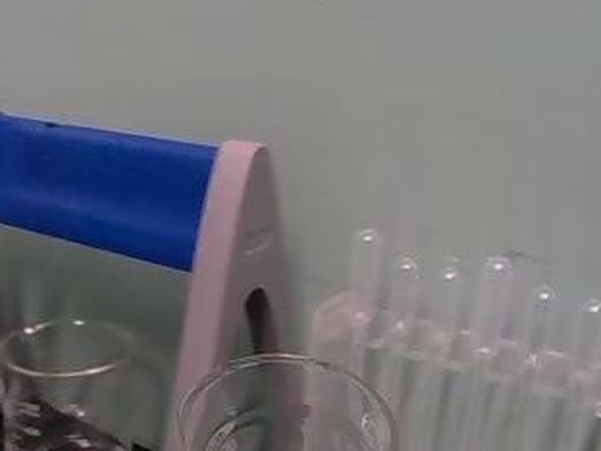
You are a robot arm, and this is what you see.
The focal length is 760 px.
[request] Compute the depth of the spot at pixel (559, 247) in camera coordinates. I need it in inches.
[reply] Roughly 16.4 inches
[request] Compute the depth of the spot at pixel (214, 33) in camera coordinates. I need it in inches.
[reply] Roughly 19.5 inches
[request] How far back from the lens is the spot at pixel (565, 51)? I need it in inches.
[reply] Roughly 15.5 inches
